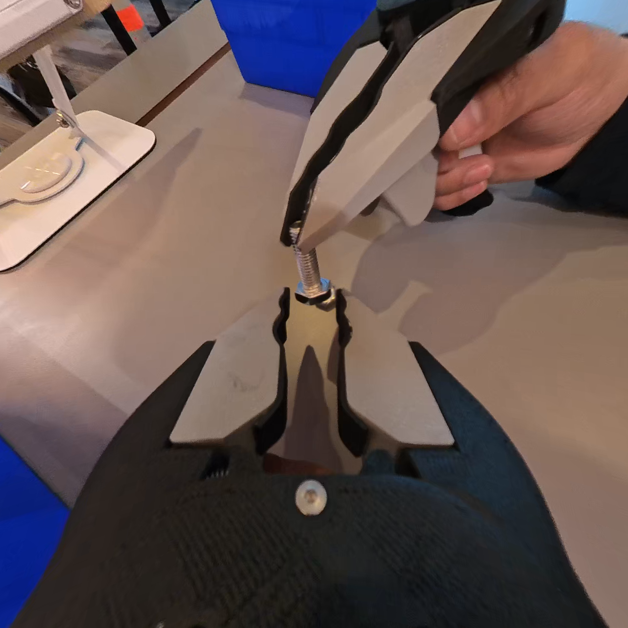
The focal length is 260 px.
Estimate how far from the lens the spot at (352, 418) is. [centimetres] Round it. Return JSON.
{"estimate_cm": 7}
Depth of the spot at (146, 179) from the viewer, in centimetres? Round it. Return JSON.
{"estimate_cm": 29}
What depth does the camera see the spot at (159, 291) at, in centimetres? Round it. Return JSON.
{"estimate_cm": 23}
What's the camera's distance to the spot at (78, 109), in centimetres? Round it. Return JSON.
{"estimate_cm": 38}
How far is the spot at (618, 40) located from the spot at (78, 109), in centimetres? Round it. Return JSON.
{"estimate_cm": 57}
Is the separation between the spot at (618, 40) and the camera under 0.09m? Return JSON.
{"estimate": false}
